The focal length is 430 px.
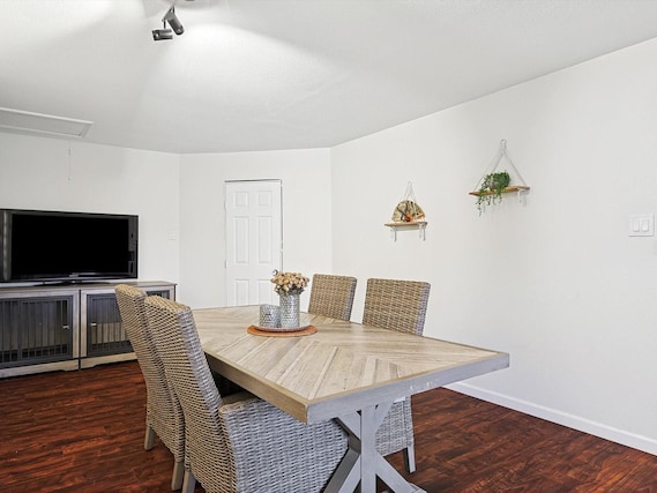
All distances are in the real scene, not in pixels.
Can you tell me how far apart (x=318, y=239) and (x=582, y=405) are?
3.08 metres

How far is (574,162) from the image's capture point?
2871mm

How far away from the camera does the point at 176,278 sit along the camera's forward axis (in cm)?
512

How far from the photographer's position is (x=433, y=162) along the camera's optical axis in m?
3.83

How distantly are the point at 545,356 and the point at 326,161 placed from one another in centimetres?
312

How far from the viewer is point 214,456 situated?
1600 mm

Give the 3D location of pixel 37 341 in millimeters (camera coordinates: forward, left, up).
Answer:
(3887, 2692, -876)

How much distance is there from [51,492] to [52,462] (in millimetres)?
340

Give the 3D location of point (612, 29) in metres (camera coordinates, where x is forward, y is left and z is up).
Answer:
(2.40, -1.55, 1.18)

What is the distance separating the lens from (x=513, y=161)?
3.22 m

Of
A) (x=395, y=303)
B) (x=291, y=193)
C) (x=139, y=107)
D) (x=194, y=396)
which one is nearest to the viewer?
(x=194, y=396)

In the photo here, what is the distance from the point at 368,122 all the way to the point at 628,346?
2712mm

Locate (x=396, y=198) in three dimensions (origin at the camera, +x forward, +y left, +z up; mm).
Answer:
(4213, -660, 472)

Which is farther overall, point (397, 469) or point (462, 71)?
point (462, 71)

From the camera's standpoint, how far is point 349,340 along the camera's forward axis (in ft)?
6.86

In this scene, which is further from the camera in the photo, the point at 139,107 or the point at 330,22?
the point at 139,107

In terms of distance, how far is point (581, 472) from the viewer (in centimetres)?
228

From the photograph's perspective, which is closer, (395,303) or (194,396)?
(194,396)

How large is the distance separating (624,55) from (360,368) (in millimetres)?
2524

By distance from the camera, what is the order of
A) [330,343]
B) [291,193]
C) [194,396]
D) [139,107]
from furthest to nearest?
[291,193] → [139,107] → [330,343] → [194,396]

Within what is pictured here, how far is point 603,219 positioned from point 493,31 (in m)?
1.33

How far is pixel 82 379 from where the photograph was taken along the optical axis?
150 inches

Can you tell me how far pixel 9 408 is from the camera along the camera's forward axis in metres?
3.08
